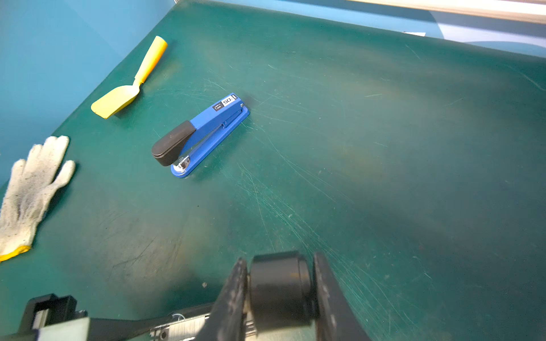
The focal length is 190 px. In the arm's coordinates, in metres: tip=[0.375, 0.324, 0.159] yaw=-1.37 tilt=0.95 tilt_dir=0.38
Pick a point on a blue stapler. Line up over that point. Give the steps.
Blue stapler: at (182, 148)
Going straight down, the gripper lands at: (272, 265)
Error right in the image: about -0.154 m
Error up in the image: about 0.133 m
Image right, in the arm's axes = (cos(yaw), sin(yaw)) = (cos(-1.37), sin(-1.37)) = (0.199, -0.980)
Image up, in the arm's axes = (-sin(yaw), cos(yaw)) = (0.980, 0.199)
Move = error right * image right + error up * image up = -0.154 * (0.199, -0.980) + 0.133 * (0.980, 0.199) = (0.100, 0.177) m
Goal = tip + move = (0.375, 0.324) + (0.100, 0.177) = (0.475, 0.501) m
Distance to move = sqrt(0.100^2 + 0.177^2) = 0.203 m
Lined up before moving (within 0.02 m)? 0.203 >= 0.02, so no
